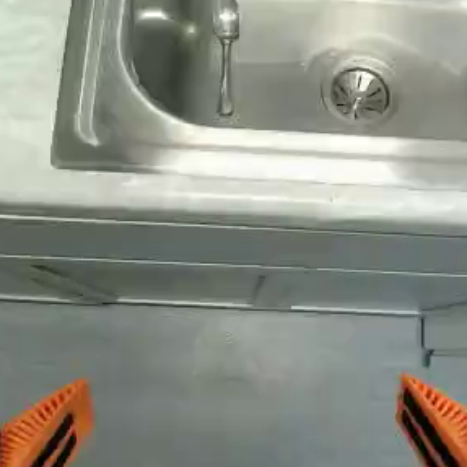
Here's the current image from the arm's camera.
> Does the width of the drain at (358, 96) exceed 12 cm? (Y/N)
N
> How much distance separates the camera from the drain at (358, 96)?
55.6 cm
